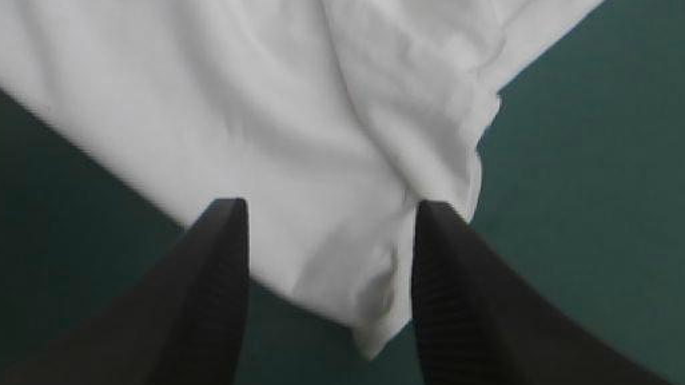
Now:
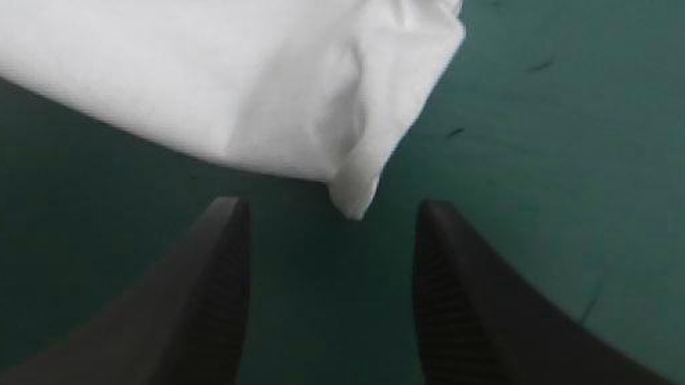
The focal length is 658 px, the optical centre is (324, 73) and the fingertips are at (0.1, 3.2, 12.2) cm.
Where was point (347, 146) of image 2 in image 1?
[375, 314]
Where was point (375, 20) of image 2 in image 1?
[409, 231]
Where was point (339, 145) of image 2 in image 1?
[368, 310]
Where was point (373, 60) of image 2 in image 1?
[404, 263]
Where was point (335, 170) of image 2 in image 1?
[361, 324]
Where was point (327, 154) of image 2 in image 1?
[359, 313]
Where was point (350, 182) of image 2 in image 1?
[372, 337]
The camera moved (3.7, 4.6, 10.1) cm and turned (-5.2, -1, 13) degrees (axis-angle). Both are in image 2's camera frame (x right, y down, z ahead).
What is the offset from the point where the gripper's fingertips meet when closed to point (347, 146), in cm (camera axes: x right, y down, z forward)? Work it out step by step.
In image 1: (375, 314)
Lens distortion: small
Without the rotation = (375, 314) rotated by (5.2, 1, -13) degrees = (430, 231)
Disparity in y = 231 - 146 = 85 px
Pixels from centre = 231 - 73 = 158 px
Depth = (focal length * move down - pixels from centre * move ahead) / disparity = (658 * 4.6 - 158 * 10.1) / 85 = (3026.8 - 1595.8) / 85 = 1431 / 85 = 16.8 cm
Right of the camera = (x - centre x) * depth / focal length = (347 - 324) * 16.8 / 658 = 0.6 cm
Down from the camera = (y - centre y) * depth / focal length = (146 - 73) * 16.8 / 658 = 1.9 cm
Offset = (right, down, depth) - fingertips = (0.6, 1.9, 16.8) - (0.1, 3.2, 12.2) = (0.5, -1.3, 4.6) cm
Between the fingers? no
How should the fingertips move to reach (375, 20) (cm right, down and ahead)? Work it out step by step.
In image 1: (409, 231)
Lens distortion: small
Without the rotation = (409, 231) rotated by (5.2, 1, -13) degrees = (445, 146)
Disparity in y = 146 - 20 = 126 px
Pixels from centre = 146 - 73 = 73 px
Depth = (focal length * move down - pixels from centre * move ahead) / disparity = (658 * 4.6 - 73 * 10.1) / 126 = (3026.8 - 737.3) / 126 = 2289.5 / 126 = 18.2 cm
Right of the camera = (x - centre x) * depth / focal length = (375 - 324) * 18.2 / 658 = 1.4 cm
Down from the camera = (y - centre y) * depth / focal length = (20 - 73) * 18.2 / 658 = -1.5 cm
Offset = (right, down, depth) - fingertips = (1.4, -1.5, 18.2) - (0.1, 3.2, 12.2) = (1.3, -4.7, 6.0) cm
Between the fingers? no
